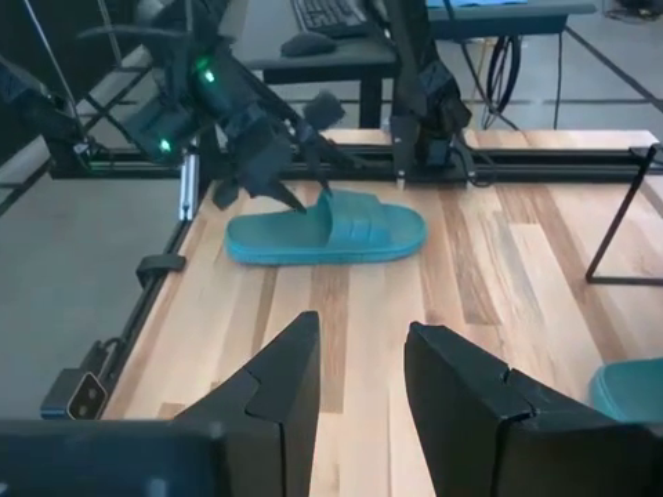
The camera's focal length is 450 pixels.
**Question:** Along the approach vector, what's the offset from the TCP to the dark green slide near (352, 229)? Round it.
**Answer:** Close to 17 in.

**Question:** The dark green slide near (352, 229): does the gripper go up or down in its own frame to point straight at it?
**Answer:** Go down.

